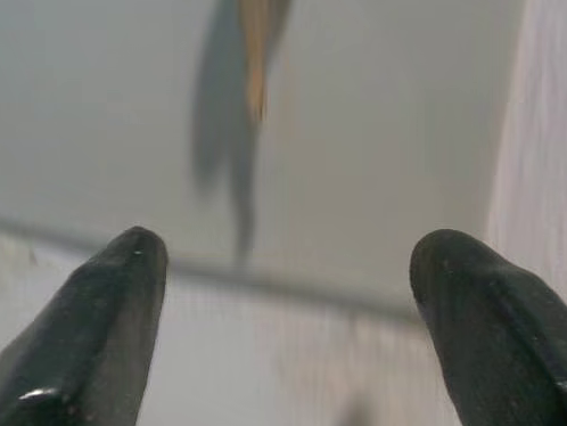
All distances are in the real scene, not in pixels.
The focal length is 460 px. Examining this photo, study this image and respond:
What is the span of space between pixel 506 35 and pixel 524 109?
0.058 ft

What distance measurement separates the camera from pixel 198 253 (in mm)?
166

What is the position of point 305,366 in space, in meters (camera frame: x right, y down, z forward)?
(0.008, 0.056, 0.168)

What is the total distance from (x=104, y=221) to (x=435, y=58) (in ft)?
0.430

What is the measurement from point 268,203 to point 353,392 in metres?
0.075

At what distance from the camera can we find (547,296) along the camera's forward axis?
70 millimetres

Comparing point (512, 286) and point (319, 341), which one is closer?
point (512, 286)

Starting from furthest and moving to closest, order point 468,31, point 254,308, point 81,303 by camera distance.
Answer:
point 254,308 > point 468,31 > point 81,303

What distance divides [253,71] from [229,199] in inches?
1.65

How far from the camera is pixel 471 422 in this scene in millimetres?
78

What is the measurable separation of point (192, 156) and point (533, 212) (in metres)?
0.098

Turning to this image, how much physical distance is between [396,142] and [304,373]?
0.092 meters

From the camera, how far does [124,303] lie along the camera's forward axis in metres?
0.068

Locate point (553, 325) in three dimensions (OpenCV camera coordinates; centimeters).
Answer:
(3.7, 1.5, 6.5)

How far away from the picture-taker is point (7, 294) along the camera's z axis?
0.228m

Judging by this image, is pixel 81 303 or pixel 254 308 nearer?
pixel 81 303

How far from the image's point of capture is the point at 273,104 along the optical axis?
0.431 ft

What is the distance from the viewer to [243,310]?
0.169 metres

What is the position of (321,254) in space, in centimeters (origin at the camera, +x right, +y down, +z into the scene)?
(1.2, 1.3, 14.5)

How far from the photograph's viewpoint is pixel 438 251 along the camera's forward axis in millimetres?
96

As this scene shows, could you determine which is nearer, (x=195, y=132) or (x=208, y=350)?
(x=195, y=132)

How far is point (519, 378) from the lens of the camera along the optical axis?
0.211ft

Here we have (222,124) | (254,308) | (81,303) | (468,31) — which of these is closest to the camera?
(81,303)
